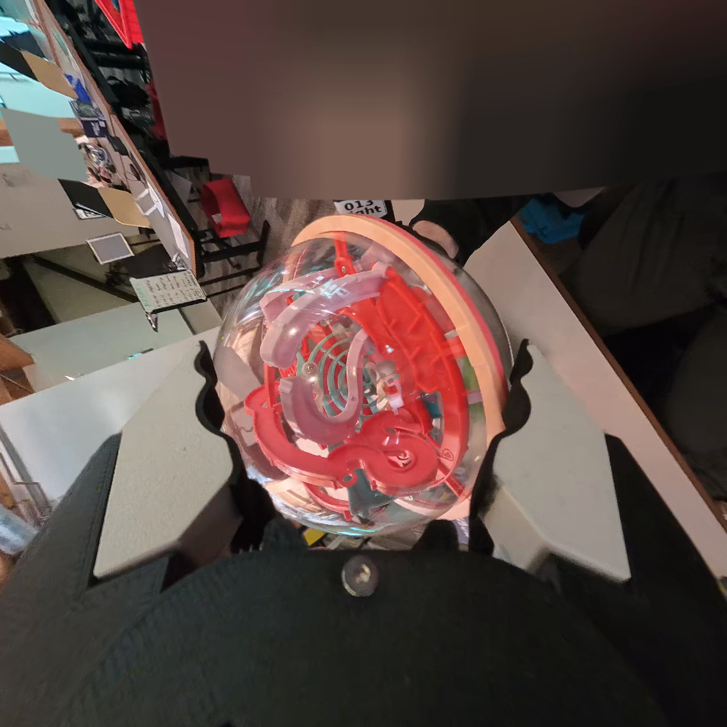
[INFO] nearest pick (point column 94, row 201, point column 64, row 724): Point column 64, row 724.
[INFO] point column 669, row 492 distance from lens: 62.3 centimeters.
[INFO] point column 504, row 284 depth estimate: 68.8 centimeters.
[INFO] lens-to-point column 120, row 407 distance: 420.9 centimeters.
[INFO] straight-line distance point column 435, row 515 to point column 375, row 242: 11.9 centimeters.
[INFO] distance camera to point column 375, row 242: 12.8 centimeters.
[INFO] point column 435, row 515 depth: 13.1 centimeters.
